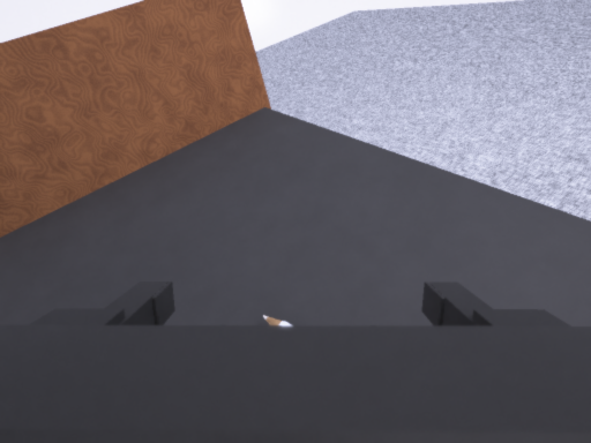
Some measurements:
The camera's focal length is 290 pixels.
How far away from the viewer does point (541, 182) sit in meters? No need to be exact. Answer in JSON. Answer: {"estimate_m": 1.23}
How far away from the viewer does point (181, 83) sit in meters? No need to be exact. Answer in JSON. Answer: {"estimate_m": 0.44}
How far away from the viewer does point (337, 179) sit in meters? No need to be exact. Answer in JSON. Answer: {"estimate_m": 0.33}
